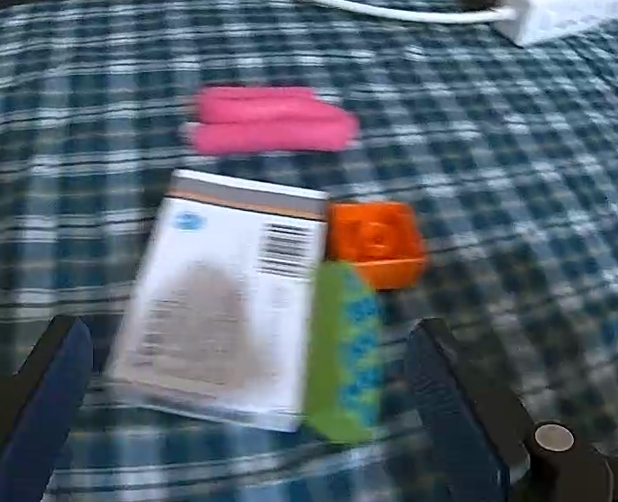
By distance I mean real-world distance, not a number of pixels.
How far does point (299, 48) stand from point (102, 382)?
24.3 cm

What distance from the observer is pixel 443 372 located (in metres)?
0.101

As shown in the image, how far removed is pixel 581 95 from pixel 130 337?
0.344m

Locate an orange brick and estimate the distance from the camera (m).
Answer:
[377,243], 0.221 m

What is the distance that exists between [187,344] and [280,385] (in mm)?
33

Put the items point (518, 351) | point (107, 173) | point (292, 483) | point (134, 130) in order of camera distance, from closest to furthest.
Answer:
point (292, 483), point (518, 351), point (107, 173), point (134, 130)

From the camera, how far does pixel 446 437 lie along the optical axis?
0.097 m

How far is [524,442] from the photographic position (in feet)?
0.264

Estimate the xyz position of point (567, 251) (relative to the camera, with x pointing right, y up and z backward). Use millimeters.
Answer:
(131, -4, -260)

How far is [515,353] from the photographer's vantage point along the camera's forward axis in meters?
0.219

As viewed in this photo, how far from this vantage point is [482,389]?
3.68 inches

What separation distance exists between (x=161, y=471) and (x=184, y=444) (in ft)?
0.041

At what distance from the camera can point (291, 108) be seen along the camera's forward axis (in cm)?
26.6

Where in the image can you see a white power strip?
(568,9)

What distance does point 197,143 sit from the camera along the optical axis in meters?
0.258

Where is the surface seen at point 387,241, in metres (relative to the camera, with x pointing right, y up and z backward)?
(0.032, 0.003, -0.222)

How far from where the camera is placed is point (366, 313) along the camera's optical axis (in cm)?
19.6

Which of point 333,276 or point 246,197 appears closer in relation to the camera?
point 333,276

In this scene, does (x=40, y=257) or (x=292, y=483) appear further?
(x=40, y=257)

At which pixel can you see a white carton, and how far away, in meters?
(222, 306), 0.191 meters
